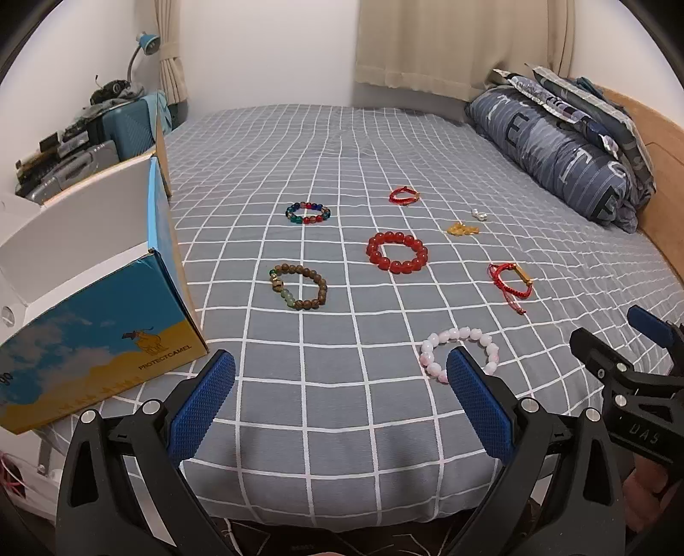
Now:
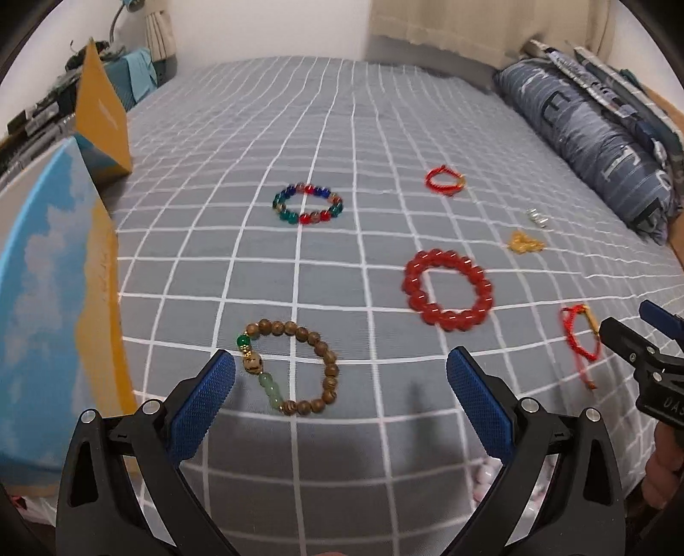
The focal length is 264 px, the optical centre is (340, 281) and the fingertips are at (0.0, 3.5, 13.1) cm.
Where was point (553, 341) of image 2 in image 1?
[480, 282]
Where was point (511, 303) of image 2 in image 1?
[444, 260]
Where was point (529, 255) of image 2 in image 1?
[465, 236]
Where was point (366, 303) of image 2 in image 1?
[343, 260]
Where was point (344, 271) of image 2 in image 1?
[330, 245]
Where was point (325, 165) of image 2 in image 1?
[319, 191]
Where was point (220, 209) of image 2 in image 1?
[250, 217]
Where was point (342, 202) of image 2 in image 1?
[330, 212]
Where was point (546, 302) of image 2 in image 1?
[475, 261]
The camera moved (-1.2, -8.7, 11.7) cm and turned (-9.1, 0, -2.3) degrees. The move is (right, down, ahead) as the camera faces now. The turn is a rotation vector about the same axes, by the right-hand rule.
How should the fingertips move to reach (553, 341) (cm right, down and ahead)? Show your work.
In image 1: (480, 282)
Lens distortion: too large to triangulate
Depth ≈ 16.4 cm
Right of the camera ≈ 18.0 cm
Down from the camera ≈ 5.1 cm
From the fingertips = (right, down, depth) - fingertips = (18.0, 5.1, 16.4) - (0.0, 3.5, 13.1) = (18.0, 1.6, 3.3) cm
Would closing now pinch that exact spot? no
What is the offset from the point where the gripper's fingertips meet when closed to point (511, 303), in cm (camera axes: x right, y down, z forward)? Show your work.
In image 1: (444, 260)
Lens distortion: large, but it has little effect on this depth
With the camera's turn undone = (444, 260) rotated by (9.1, 0, 2.3) degrees = (448, 221)
Shift in y = 221 - 303 = -82 px
Pixels from centre = 221 - 281 = -60 px
Depth = (focal length * move down - pixels from centre * move ahead) / shift = (264 * (-8.7) - (-60) * 11.7) / (-82) = (-2296.8 - (-702)) / (-82) = -1594.8 / (-82) = 19.4 cm
Right of the camera ≈ 14.8 cm
Down from the camera ≈ 1.9 cm
From the fingertips = (right, down, depth) - fingertips = (14.8, 1.9, 19.4) - (0.0, 3.5, 13.1) = (14.8, -1.6, 6.3) cm
Would closing now pinch that exact spot? no
